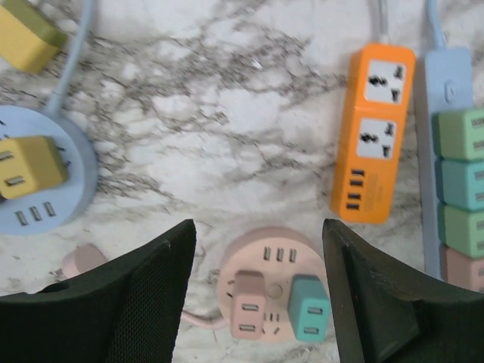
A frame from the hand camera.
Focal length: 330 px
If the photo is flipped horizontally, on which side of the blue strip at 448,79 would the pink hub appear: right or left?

right

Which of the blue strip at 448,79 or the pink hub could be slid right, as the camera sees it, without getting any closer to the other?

the blue strip

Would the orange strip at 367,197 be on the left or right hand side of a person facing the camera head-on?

left

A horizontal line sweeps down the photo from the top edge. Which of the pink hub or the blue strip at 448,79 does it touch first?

the blue strip

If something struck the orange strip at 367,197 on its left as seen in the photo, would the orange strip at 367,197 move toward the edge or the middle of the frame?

the edge

